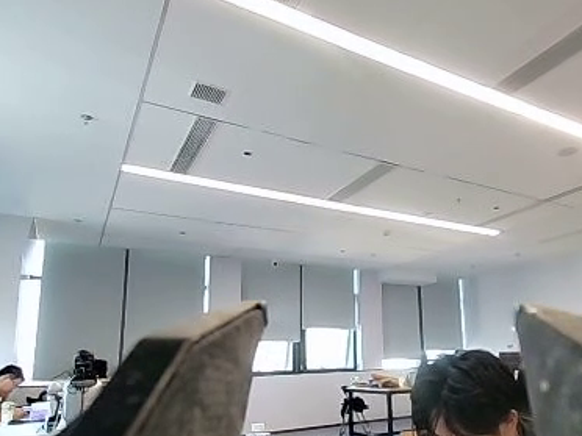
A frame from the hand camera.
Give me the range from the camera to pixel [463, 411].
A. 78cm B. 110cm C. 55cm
A
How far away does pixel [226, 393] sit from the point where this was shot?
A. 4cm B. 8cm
B
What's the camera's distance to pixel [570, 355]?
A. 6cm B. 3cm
A
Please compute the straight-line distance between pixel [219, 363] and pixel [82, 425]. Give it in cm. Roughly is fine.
2cm
